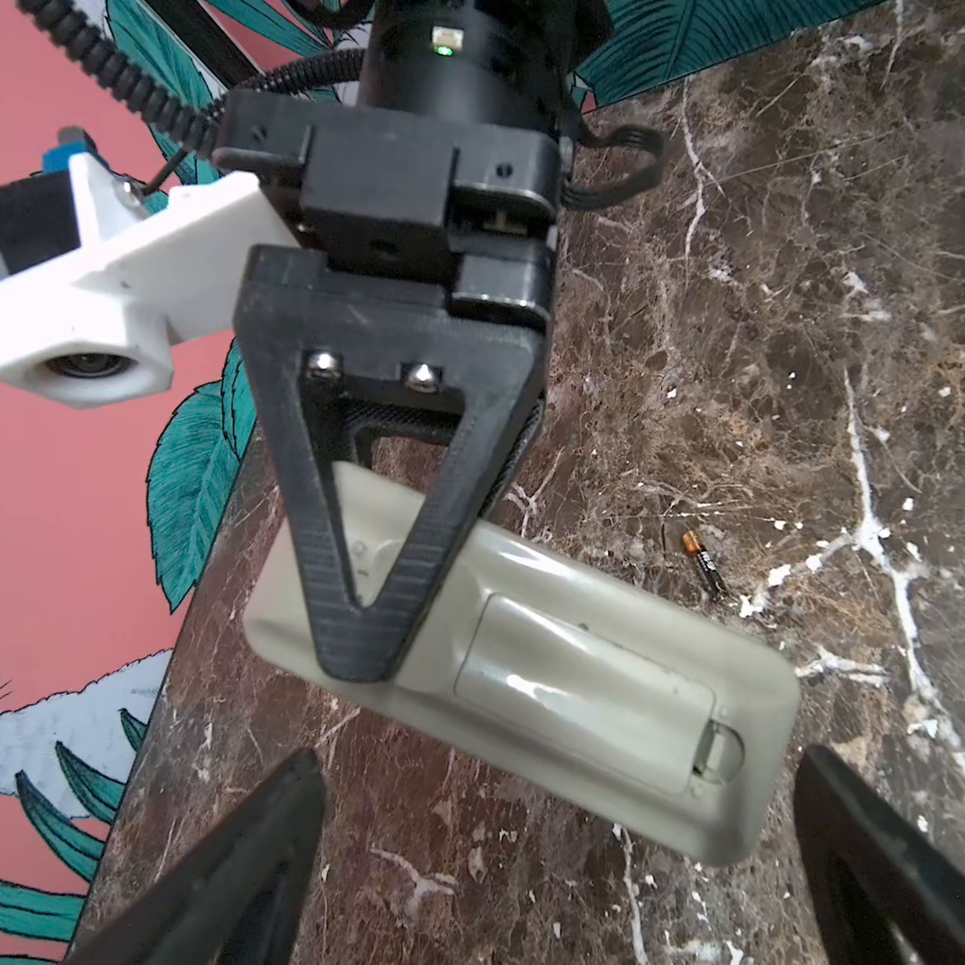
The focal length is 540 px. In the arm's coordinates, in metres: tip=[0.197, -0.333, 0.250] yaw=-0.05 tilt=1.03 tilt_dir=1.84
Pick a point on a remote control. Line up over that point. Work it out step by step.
Remote control: at (552, 667)
Spot straight below the gripper: (617, 777)
Error right in the image ≈ -0.010 m
Error up in the image ≈ 0.021 m
Image right, in the arm's axes = (cos(yaw), sin(yaw)) = (cos(-0.05), sin(-0.05)) = (0.999, -0.050)
Image up, in the arm's axes = (-sin(yaw), cos(yaw)) = (0.050, 0.999)
Move = error right × image right + error up × image up = -0.010 × (0.999, -0.050) + 0.021 × (0.050, 0.999) = (-0.009, 0.021) m
Target = tip + move = (0.197, -0.333) + (-0.009, 0.021) = (0.188, -0.312) m
Length of the move = √((-0.009)² + 0.021²) = 0.023 m
Already lined up (within 0.02 m)? 0.023 ≥ 0.02, so no
